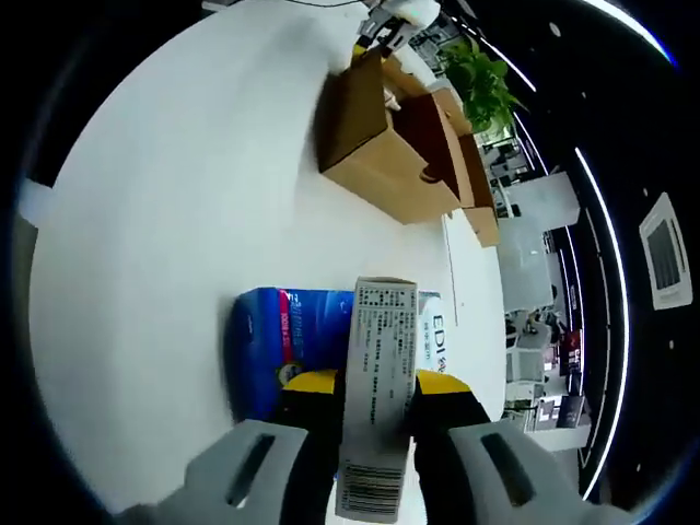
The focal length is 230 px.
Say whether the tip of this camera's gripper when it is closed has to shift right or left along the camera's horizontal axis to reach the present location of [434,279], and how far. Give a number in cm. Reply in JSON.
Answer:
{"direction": "right", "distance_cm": 10.6}

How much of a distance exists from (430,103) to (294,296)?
17.44 inches

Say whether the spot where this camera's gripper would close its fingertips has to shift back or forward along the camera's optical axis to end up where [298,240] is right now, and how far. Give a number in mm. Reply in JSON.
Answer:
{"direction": "forward", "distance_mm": 64}

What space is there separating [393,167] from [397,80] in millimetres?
295

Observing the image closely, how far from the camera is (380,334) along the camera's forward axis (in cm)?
9.2

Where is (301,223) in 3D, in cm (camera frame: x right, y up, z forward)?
(-5.6, 3.9, 19.7)

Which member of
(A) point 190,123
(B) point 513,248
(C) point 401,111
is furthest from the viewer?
(B) point 513,248

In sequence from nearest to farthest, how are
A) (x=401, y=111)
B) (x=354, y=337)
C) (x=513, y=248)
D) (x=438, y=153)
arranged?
(x=354, y=337), (x=438, y=153), (x=401, y=111), (x=513, y=248)

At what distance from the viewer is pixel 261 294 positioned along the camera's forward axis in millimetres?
113

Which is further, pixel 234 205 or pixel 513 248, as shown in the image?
pixel 513 248

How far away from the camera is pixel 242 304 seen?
129 mm

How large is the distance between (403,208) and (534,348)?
2.527 metres

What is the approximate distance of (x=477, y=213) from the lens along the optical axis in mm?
281

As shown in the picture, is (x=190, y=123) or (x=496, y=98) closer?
(x=190, y=123)

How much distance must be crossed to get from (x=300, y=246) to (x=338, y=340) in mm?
97

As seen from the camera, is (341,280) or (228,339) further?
(341,280)

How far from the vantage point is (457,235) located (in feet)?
1.696

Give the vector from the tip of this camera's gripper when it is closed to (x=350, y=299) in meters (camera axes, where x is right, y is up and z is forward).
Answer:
(-0.020, 0.036, 0.015)

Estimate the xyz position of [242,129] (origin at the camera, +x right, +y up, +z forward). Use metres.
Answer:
(-0.111, 0.125, 0.160)

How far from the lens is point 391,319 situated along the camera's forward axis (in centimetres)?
9.5

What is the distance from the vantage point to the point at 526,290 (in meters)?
0.874

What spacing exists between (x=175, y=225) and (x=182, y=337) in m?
0.073

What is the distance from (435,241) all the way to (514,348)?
236.2 cm

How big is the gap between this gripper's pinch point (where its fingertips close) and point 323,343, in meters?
0.037

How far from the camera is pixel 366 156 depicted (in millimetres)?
201

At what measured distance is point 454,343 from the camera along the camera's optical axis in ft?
1.300

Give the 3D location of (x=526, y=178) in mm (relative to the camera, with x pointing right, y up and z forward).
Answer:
(3408, 1869, 3721)
